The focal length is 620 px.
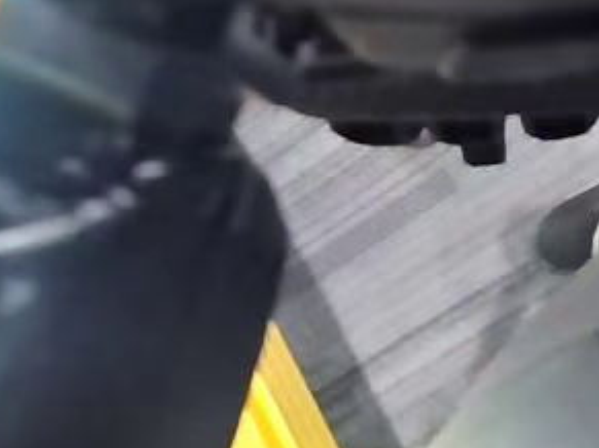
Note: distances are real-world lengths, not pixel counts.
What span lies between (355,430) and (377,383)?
0.061 metres

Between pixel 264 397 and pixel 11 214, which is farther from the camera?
pixel 264 397

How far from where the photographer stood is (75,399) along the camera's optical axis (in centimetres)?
7.6

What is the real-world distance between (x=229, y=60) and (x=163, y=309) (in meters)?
0.033

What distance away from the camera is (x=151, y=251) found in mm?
83

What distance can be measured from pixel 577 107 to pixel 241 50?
4.8 cm

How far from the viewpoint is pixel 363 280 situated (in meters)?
0.704

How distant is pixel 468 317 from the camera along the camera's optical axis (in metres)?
0.648

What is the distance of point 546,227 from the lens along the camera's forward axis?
603 millimetres

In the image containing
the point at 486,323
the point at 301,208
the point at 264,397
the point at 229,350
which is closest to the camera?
the point at 229,350

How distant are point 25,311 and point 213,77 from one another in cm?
4.2

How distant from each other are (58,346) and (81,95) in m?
0.030

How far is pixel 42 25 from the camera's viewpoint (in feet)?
0.274

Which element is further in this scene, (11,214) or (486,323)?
(486,323)

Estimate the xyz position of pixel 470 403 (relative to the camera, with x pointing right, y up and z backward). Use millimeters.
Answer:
(35, -38, -126)

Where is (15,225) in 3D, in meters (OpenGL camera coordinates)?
(-0.034, -0.001, -0.089)

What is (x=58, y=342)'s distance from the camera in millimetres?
78

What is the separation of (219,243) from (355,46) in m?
0.028

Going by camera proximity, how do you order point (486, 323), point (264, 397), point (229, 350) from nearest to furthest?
point (229, 350)
point (264, 397)
point (486, 323)

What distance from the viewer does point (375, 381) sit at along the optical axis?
2.292 feet

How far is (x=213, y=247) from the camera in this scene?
3.08 inches

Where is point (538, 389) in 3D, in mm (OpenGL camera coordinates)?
(44, -31, -110)
